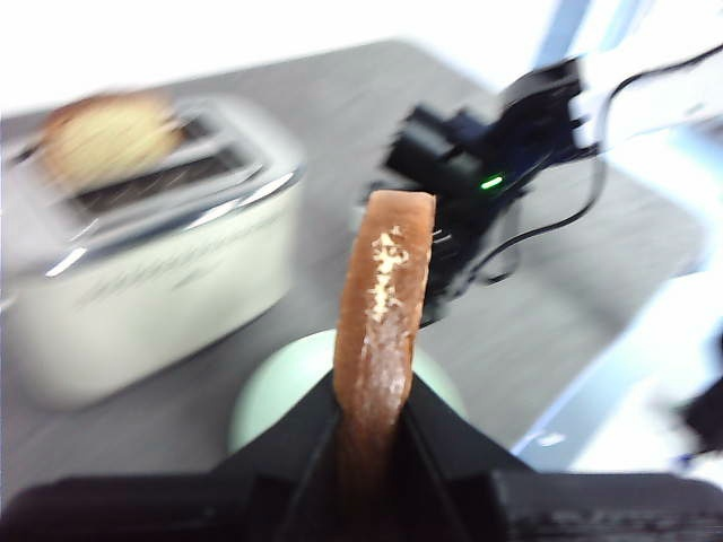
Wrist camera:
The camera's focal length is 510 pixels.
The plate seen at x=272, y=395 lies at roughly 48.1 centimeters from the camera.
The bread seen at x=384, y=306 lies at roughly 9.7 centimeters from the camera.
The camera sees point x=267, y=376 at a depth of 49.8 centimeters.
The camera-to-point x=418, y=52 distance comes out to 110.5 centimeters.
